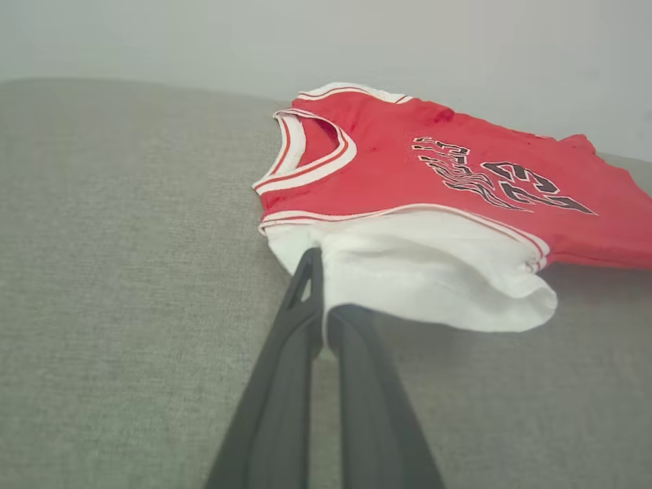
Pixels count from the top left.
How much more remote from the camera is the spot at 257,145 than the spot at 204,373, in centimetres? Format: JSON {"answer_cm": 14.1}
Estimate how far from the lens the spot at 627,449 is. Use centimetres. Format: JSON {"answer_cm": 18.2}
Is the distance from the camera to the spot at 215,56 greater than the distance to the spot at 232,388? Format: JSON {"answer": true}
Is the spot at 33,428 set back farther from the camera than the spot at 30,248? Format: JSON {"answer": false}
Measure how far the spot at 30,248 and the spot at 33,428 are from each other. Use centimetres. Format: JSON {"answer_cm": 11.2}
Work out how far the spot at 627,449 is from the spot at 257,145. Use centimetres. Format: JSON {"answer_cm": 35.3}
